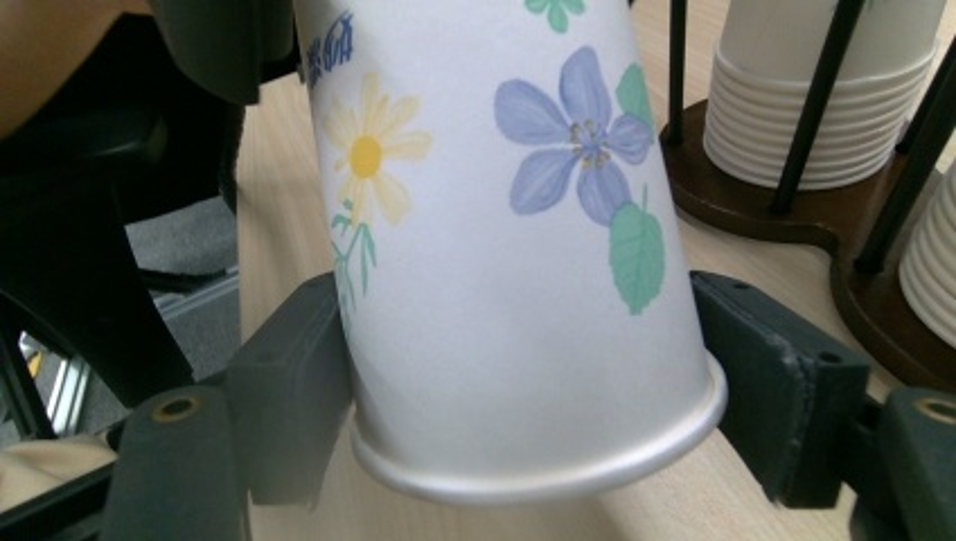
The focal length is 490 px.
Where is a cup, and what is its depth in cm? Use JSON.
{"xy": [508, 260], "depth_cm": 5.3}
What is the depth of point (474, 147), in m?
0.053
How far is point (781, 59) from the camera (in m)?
0.172
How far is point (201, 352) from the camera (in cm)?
112.2
